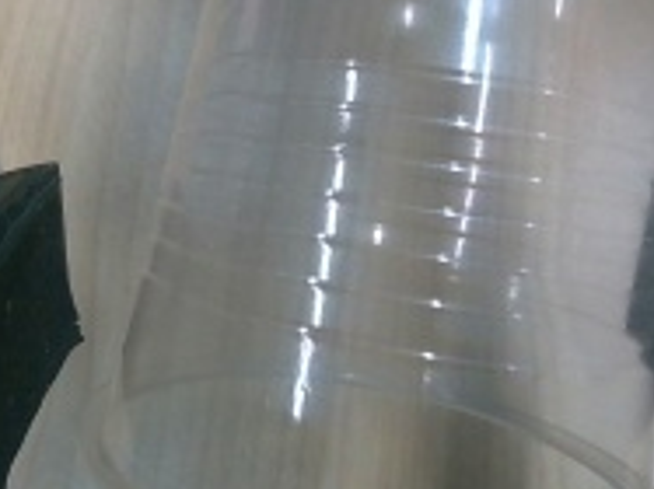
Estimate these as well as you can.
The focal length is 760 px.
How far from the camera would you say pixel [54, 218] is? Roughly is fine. Approximately 9 centimeters
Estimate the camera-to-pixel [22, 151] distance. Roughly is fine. Approximately 19 centimeters
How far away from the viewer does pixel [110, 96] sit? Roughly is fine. Approximately 19 centimeters
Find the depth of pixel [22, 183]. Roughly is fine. Approximately 9 centimeters
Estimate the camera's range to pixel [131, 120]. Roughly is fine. Approximately 19 centimeters
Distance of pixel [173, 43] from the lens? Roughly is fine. Approximately 19 centimeters
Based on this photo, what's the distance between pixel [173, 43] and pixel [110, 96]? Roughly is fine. Approximately 2 centimeters
